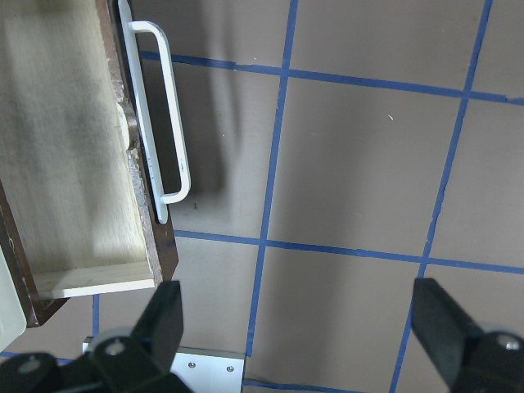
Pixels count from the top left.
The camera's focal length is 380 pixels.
Q1. Left of the end effector or right of it, where's the drawer seen at x=83, y=232?
A1. Left

Q2. How far to go forward till I'm level with the drawer seen at x=83, y=232? Roughly is fine.
A2. 25 cm

